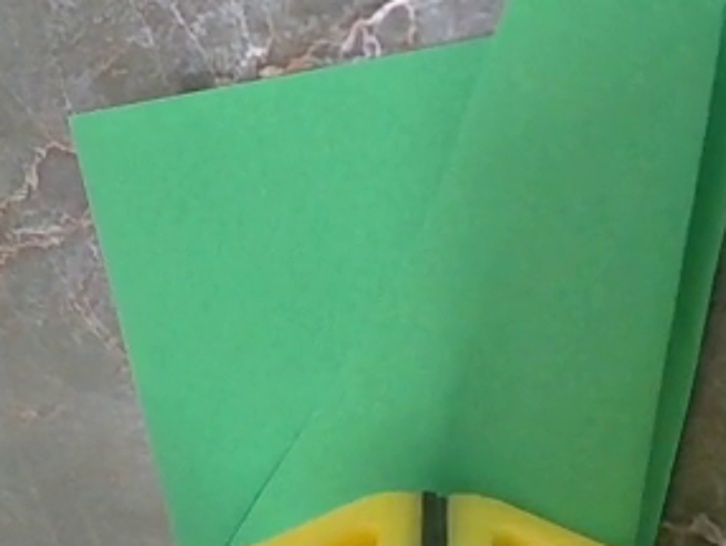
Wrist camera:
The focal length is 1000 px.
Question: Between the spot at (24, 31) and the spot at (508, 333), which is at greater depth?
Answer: the spot at (24, 31)

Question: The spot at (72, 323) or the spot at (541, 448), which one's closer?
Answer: the spot at (541, 448)

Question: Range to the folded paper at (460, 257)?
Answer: 3.3 inches

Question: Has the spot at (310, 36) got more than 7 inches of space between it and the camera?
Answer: no

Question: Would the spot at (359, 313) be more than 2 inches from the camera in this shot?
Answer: yes

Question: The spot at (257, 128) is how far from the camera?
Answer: 3.8 inches

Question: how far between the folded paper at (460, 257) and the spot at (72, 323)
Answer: 2.6 inches

